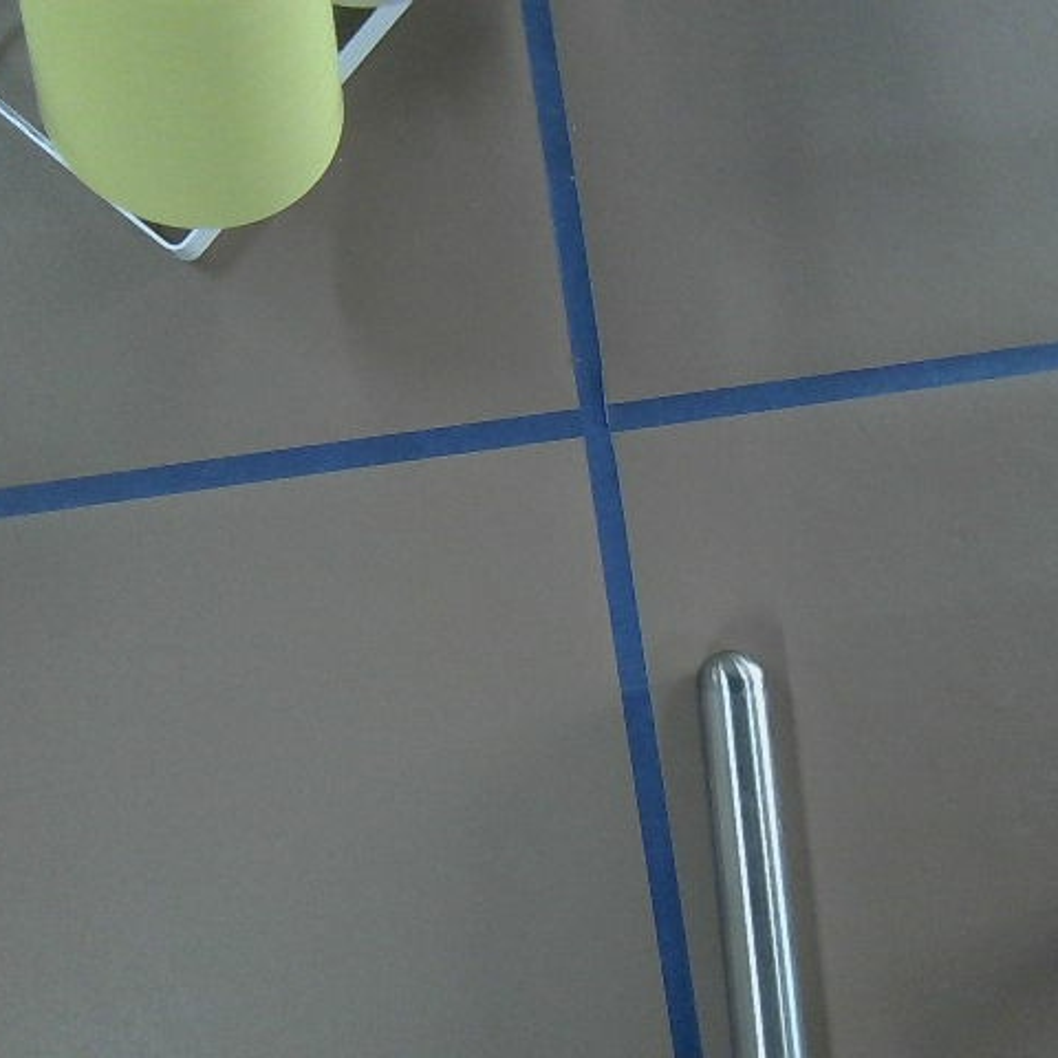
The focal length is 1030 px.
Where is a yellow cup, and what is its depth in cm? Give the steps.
Position in the image: (197, 111)
Opposite edges: (42, 113), (342, 113)
Apparent size = 342 - 42 = 300 px
Actual size ≈ 7.0 cm
Depth = focal length · actual size / apparent size = 1030 · 7.0 / 300 = 24.0 cm
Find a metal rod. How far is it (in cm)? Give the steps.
Position in the image: (754, 893)
Opposite edges: (718, 860), (784, 853)
Apparent size = √((784 - 718)² + (860 - 853)²) = 66 px
Actual size ≈ 2.2 cm
Depth = focal length · actual size / apparent size = 1030 · 2.2 / 66 = 34.3 cm
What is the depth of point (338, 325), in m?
0.344
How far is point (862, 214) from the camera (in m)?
0.355
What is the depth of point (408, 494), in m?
0.345
